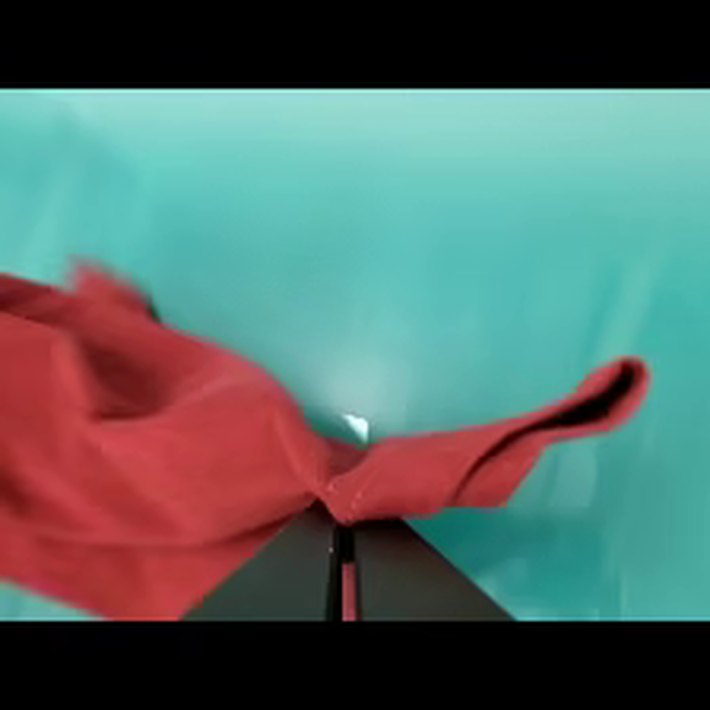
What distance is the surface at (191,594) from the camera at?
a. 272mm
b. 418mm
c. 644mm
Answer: a. 272mm
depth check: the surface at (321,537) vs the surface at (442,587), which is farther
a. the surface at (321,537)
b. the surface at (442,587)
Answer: a. the surface at (321,537)
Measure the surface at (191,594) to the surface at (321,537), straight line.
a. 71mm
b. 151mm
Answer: b. 151mm
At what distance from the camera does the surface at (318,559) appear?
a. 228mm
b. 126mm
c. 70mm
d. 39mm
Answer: b. 126mm
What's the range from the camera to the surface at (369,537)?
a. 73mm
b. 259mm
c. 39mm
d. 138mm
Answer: d. 138mm
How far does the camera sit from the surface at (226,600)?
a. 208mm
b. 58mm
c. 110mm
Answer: c. 110mm
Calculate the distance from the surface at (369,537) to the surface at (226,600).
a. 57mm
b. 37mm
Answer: b. 37mm
